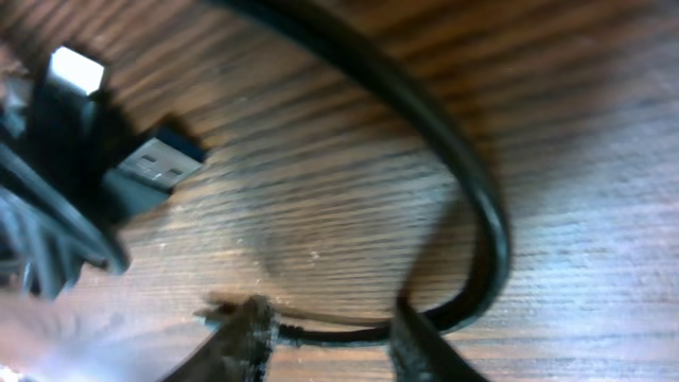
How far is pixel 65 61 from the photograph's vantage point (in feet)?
0.22

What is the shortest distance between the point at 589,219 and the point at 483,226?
0.02 metres

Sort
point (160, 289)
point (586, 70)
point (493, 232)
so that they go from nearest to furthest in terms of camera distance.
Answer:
1. point (586, 70)
2. point (493, 232)
3. point (160, 289)

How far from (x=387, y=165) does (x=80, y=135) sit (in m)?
0.07

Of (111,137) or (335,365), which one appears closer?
(111,137)

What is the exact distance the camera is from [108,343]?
0.22m

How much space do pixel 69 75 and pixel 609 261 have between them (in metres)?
0.11

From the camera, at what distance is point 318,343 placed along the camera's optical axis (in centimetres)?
12.8

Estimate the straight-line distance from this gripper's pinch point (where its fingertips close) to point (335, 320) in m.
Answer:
0.02

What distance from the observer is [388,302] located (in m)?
0.10

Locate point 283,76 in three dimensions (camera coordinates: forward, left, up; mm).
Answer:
(58, 9, 19)

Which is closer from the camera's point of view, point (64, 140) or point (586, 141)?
point (586, 141)

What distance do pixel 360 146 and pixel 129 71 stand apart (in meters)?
0.05

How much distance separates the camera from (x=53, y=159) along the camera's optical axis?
0.07 meters

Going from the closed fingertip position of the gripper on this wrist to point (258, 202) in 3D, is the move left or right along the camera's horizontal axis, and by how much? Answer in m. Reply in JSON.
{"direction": "left", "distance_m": 0.018}

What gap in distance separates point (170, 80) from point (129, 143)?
0.02 metres

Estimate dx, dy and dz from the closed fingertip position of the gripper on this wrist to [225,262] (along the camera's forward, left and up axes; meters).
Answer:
(0.011, 0.034, 0.012)

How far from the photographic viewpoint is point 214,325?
14.2 centimetres

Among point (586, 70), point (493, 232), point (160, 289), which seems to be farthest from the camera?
point (160, 289)

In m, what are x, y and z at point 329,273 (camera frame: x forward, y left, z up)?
(0.094, 0.002, -0.023)

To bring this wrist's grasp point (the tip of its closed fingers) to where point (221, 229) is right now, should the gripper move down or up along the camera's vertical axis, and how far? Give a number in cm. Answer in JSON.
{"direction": "up", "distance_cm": 2.4}

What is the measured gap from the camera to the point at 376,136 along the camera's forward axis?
0.06 metres

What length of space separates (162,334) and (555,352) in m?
0.17

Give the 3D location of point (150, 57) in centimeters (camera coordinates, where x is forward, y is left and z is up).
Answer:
(6.2, 3.4, 2.4)

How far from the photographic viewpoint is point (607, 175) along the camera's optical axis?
54 mm

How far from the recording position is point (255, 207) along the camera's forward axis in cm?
8.3
